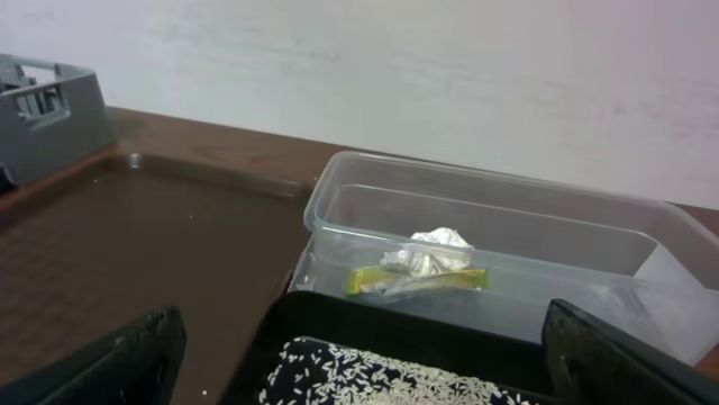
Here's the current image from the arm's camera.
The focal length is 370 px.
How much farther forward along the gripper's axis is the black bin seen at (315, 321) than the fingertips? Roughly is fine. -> 13 centimeters
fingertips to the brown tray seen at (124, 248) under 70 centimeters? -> yes
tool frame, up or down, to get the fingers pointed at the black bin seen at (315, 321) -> down
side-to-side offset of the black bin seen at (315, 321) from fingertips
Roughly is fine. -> left 3 centimeters
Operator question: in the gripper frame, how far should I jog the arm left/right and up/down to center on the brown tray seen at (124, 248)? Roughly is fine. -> left 22 centimeters / down 11 centimeters
